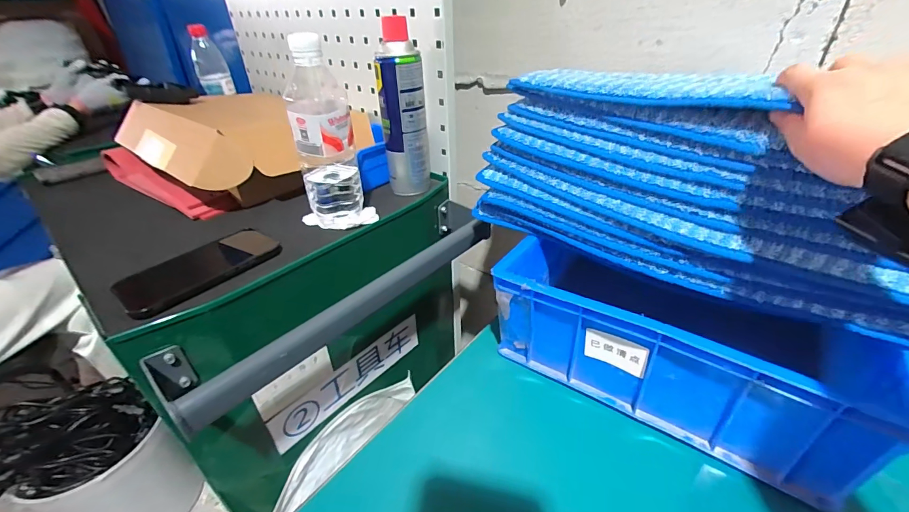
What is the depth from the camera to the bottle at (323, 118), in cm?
48.0
